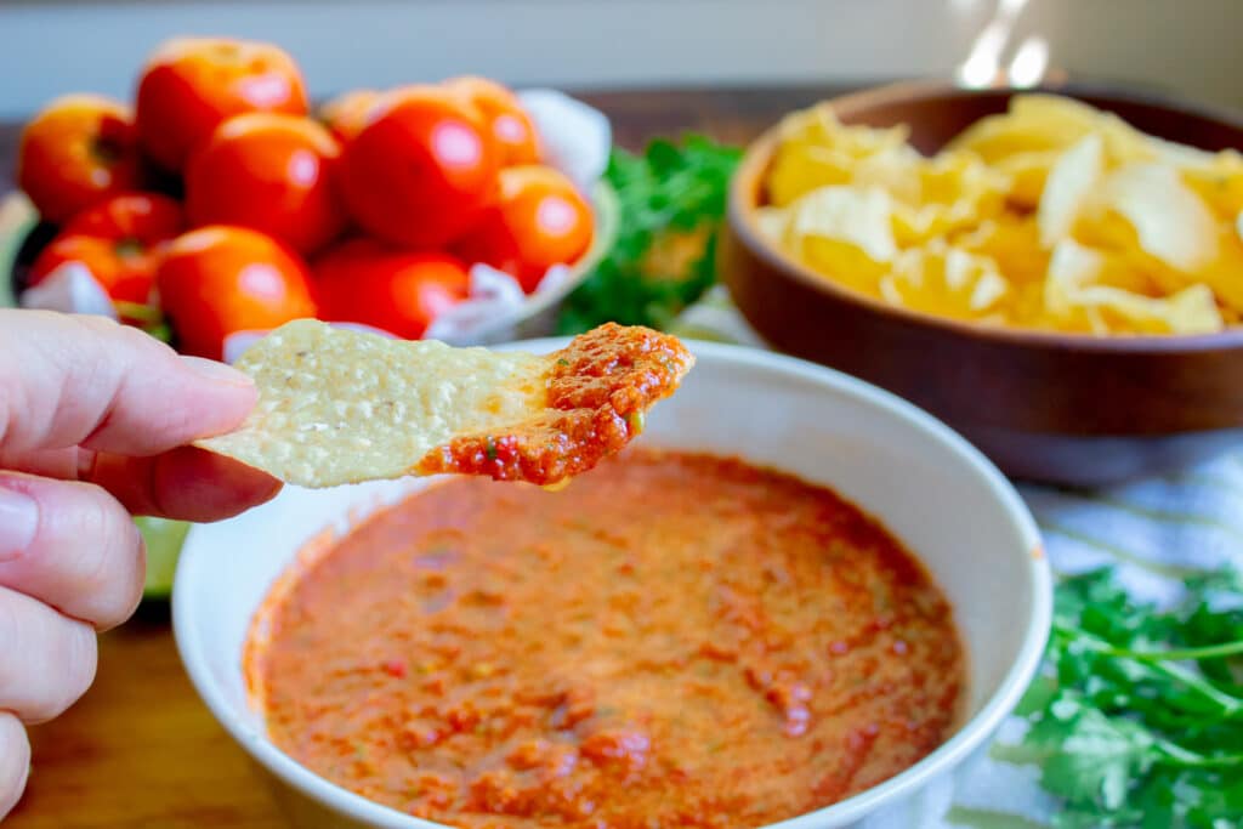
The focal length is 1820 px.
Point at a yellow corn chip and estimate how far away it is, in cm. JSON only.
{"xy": [1121, 304], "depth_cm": 50.5}
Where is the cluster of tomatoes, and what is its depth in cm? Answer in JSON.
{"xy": [291, 198], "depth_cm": 57.6}
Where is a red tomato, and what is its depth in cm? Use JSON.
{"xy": [209, 92], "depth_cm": 59.7}
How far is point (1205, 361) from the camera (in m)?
0.481
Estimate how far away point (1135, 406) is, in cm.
48.8
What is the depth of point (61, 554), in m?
0.365
